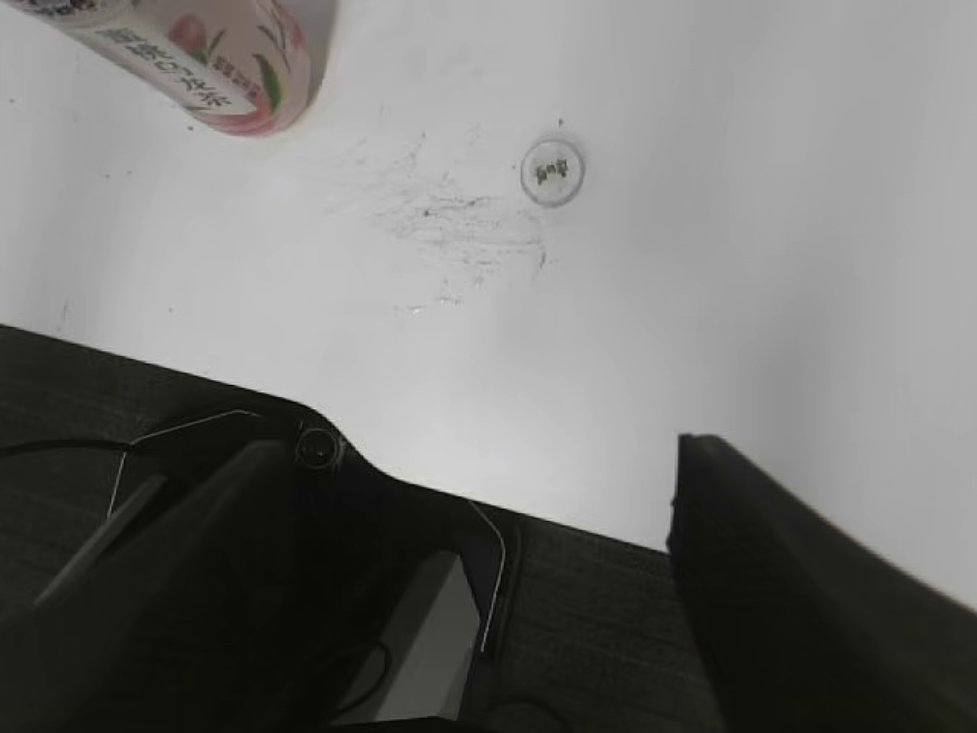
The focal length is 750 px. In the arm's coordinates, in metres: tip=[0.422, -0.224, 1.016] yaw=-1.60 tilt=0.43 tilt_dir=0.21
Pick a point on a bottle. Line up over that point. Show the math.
Bottle: at (229, 57)
Where the gripper would land: (531, 384)
Gap right in the image ≈ -0.114 m
Gap up in the image ≈ 0.133 m
Image right, in the arm's axes = (cos(yaw), sin(yaw)) = (cos(-1.60), sin(-1.60)) = (-0.029, -1.000)
Image up, in the arm's axes = (-sin(yaw), cos(yaw)) = (1.000, -0.029)
Move = gap right * image right + gap up * image up = -0.114 * (-0.029, -1.000) + 0.133 * (1.000, -0.029) = (0.136, 0.110) m
Goal = tip + move = (0.422, -0.224) + (0.136, 0.110) = (0.558, -0.114) m
Length of the move = sqrt(0.136^2 + 0.110^2) = 0.175 m
Lined up before moving (within 0.02 m)? 0.175 >= 0.02, so no
